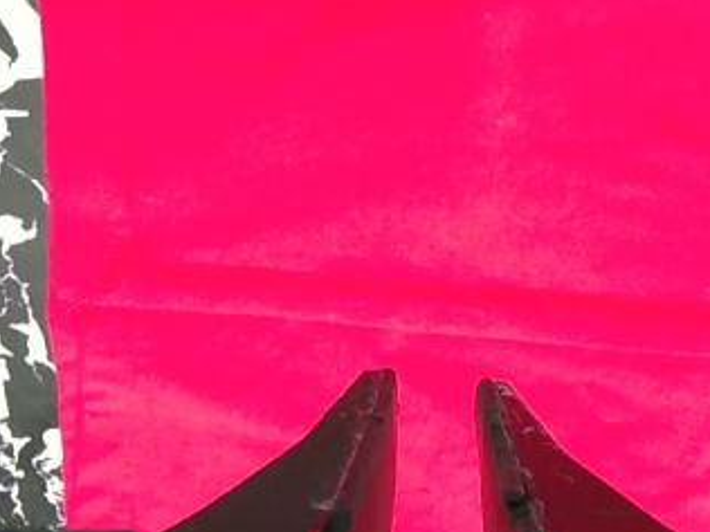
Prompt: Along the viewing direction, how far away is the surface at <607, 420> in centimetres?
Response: 27.1cm.

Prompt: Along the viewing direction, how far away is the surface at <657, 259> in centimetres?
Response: 24.3cm.

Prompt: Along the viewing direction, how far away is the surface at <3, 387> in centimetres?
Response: 29.9cm.

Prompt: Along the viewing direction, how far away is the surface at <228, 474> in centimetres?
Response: 30.0cm.

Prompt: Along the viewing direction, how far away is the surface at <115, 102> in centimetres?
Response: 24.4cm.

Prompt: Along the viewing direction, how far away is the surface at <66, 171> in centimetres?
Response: 25.7cm.

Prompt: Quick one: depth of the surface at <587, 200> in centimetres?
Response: 23.8cm.

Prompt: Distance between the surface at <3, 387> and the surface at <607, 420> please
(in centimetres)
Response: 19.7cm.

